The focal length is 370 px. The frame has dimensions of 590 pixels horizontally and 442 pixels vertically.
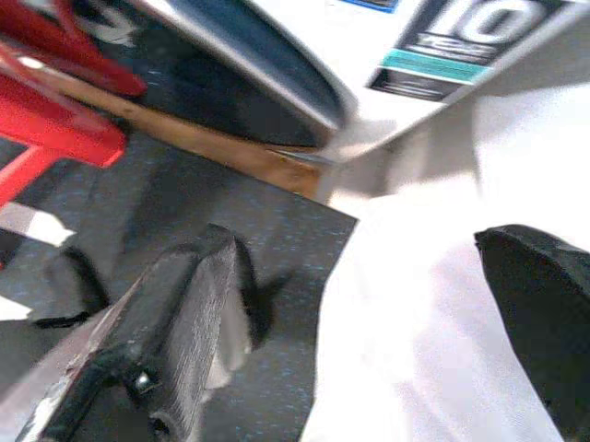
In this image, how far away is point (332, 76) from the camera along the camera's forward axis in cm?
22.0

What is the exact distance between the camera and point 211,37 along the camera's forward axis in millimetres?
153

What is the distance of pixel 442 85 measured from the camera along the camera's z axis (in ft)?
0.669

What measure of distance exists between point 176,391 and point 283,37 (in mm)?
173

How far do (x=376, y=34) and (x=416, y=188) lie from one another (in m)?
0.442

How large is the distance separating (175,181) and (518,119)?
508 mm

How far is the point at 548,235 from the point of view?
0.084m

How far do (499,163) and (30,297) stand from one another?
2.310 ft

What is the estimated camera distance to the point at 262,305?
635 mm

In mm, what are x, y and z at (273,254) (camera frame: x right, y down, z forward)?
(-37, 65, 634)

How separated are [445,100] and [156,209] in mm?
514

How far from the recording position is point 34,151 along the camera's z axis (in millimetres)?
464

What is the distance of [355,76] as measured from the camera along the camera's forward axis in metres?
0.212

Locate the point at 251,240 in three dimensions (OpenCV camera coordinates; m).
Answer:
(-0.075, 0.042, 0.631)

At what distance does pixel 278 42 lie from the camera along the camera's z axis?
0.184 meters

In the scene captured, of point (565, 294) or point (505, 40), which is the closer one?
point (565, 294)

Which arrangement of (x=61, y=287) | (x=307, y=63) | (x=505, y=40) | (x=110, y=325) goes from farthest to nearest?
1. (x=61, y=287)
2. (x=307, y=63)
3. (x=505, y=40)
4. (x=110, y=325)

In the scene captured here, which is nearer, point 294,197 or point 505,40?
point 505,40

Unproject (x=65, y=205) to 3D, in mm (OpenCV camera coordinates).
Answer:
(-377, -17, 609)

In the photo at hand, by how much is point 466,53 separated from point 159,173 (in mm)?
541

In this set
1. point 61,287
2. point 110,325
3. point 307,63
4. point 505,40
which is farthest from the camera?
point 61,287

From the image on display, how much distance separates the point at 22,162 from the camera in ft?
1.519

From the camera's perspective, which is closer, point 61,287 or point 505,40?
point 505,40
